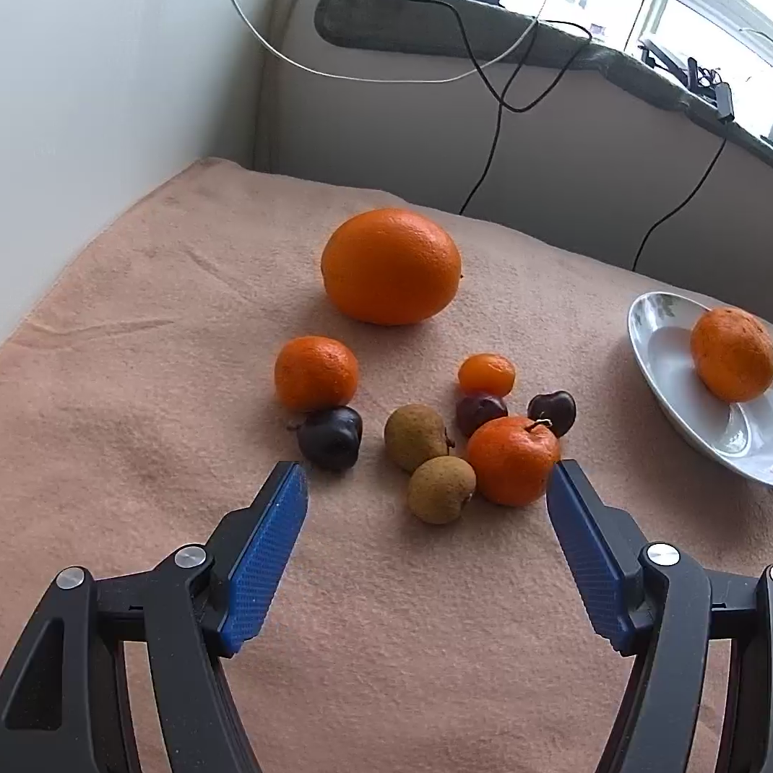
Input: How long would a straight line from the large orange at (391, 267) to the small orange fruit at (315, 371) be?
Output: approx. 7.2 cm
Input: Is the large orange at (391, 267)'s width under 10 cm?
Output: yes
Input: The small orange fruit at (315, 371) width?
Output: approx. 3.6 cm
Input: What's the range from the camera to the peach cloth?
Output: approx. 12.6 cm
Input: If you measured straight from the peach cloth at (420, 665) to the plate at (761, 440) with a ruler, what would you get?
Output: approx. 28.0 cm
